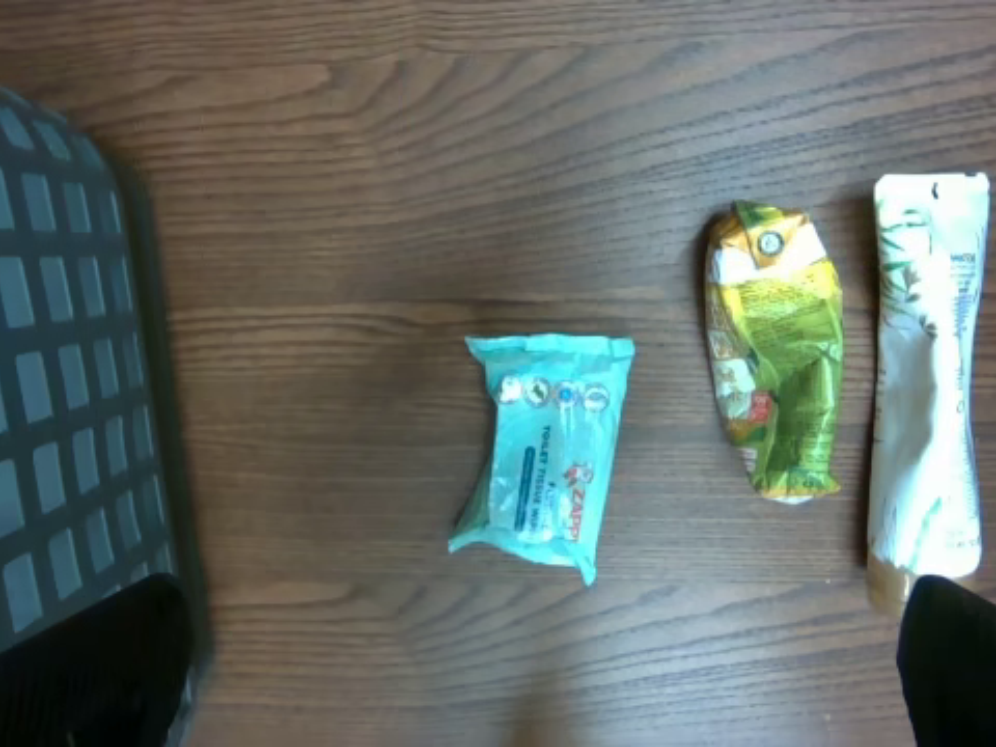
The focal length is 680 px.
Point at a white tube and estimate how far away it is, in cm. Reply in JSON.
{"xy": [926, 536], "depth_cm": 31.0}
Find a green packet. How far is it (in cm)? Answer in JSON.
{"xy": [772, 283], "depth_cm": 29.3}
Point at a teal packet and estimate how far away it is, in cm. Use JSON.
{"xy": [557, 374], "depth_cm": 34.1}
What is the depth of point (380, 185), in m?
0.353
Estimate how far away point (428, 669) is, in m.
0.400
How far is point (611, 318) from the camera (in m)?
0.354
